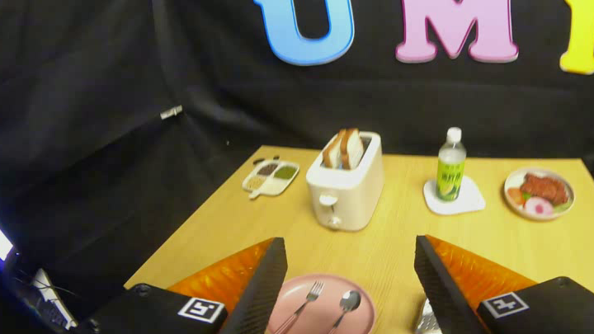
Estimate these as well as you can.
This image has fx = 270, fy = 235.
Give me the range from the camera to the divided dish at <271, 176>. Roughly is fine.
86 centimetres
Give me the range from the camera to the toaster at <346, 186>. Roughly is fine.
51 centimetres
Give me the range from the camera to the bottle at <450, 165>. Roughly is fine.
51 centimetres
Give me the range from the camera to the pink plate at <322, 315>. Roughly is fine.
43 centimetres
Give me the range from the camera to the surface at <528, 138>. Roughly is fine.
60 centimetres
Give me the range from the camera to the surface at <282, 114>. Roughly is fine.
97 centimetres
